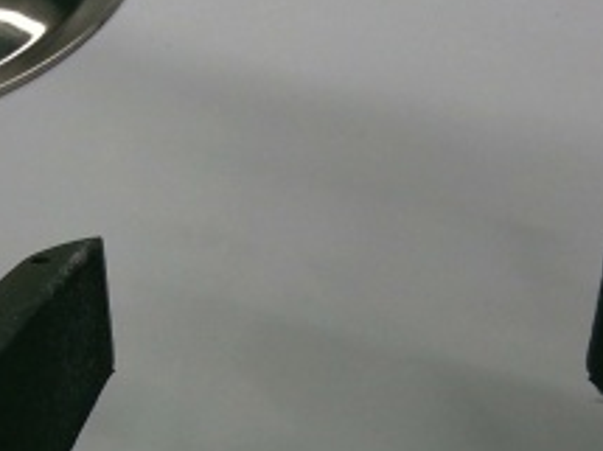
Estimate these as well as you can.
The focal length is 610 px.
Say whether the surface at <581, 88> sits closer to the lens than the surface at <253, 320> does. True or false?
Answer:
False
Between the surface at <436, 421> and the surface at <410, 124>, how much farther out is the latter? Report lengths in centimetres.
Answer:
Roughly 3.9 centimetres
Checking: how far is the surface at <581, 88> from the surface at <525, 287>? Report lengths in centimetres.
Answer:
Roughly 6.3 centimetres
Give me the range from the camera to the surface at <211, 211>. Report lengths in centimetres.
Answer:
Roughly 14.1 centimetres
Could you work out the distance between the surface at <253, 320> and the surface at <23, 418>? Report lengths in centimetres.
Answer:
Roughly 6.4 centimetres
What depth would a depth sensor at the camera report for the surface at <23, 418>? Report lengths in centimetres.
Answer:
Roughly 6.6 centimetres
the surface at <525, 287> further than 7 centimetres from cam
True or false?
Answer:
True
